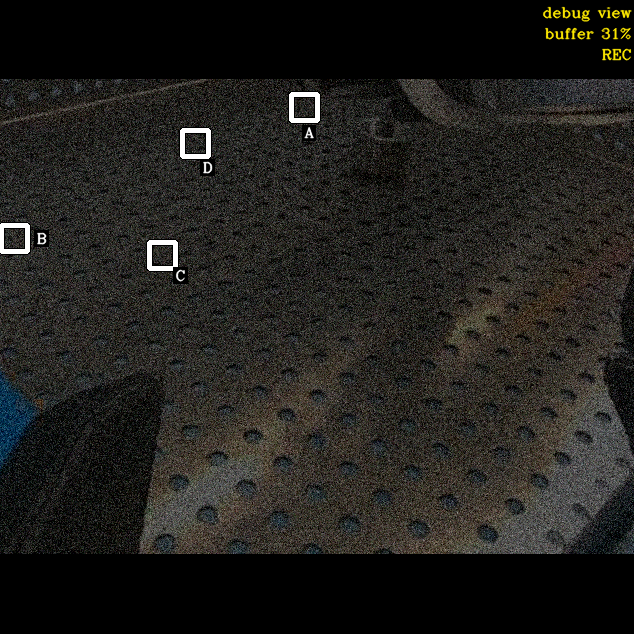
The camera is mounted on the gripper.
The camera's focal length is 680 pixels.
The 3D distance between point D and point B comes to 127 mm.
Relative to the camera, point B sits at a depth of 296 mm.
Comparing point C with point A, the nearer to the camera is point C.
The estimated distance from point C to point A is 190 mm.
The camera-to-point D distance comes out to 386 mm.
